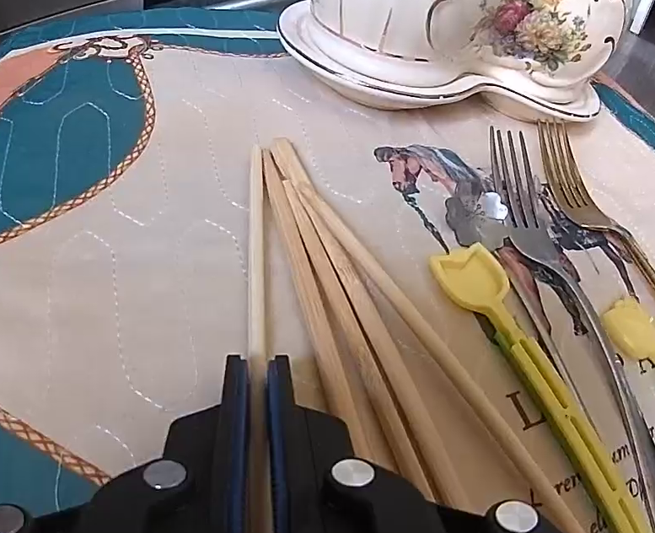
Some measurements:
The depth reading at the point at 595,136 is 27.1cm.
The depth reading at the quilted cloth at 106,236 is 14.7cm.
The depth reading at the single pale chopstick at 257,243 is 16.0cm.
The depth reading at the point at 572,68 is 21.9cm.
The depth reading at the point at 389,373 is 13.8cm.
